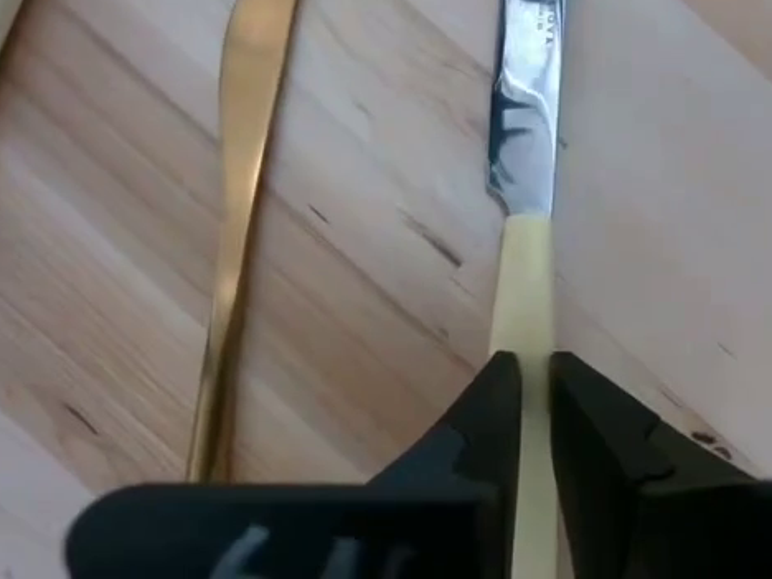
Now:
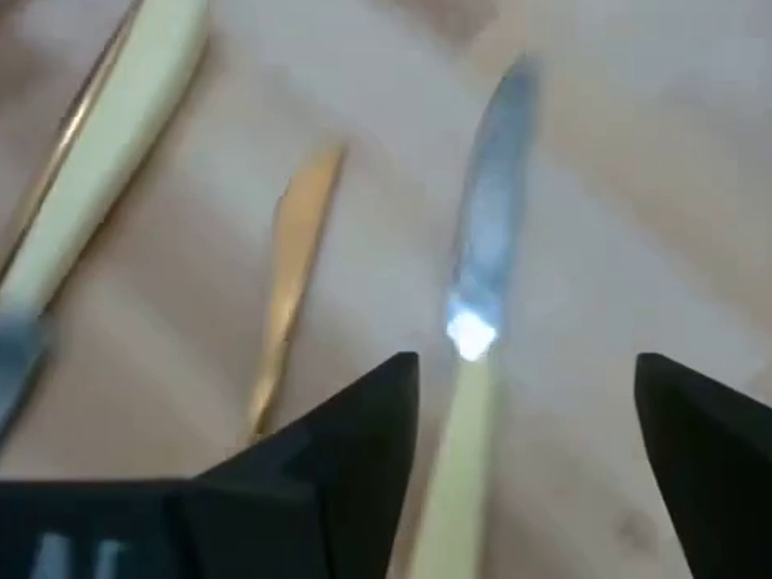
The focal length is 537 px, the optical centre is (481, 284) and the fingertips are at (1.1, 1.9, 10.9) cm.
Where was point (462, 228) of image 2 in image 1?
[502, 49]
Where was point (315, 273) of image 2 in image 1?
[282, 120]
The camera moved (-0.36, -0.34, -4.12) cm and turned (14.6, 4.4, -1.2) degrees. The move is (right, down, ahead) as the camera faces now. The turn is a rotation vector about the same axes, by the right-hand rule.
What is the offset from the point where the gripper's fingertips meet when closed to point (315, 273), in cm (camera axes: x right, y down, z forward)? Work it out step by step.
In image 1: (282, 120)
Lens distortion: small
With the camera's turn undone = (282, 120) rotated by (-14.6, -4.4, 1.2) degrees = (246, 254)
Parallax in x = 246 - 315 = -69 px
Pixels from centre = 246 - 481 = -235 px
Depth = (focal length * move right - pixels from centre * move ahead) / parallax = (537 * (-0.36) - (-235) * (-4.12)) / (-69) = (-193.32 - 968.2) / (-69) = -1161.52 / (-69) = 16.8 cm
Right of the camera = (x - centre x) * depth / focal length = (315 - 481) * 16.8 / 537 = -5.2 cm
Down from the camera = (y - centre y) * depth / focal length = (273 - 284) * 16.8 / 537 = -0.3 cm
Offset = (right, down, depth) - fingertips = (-5.2, -0.3, 16.8) - (1.1, 1.9, 10.9) = (-6.3, -2.2, 5.9) cm
Between the fingers? no
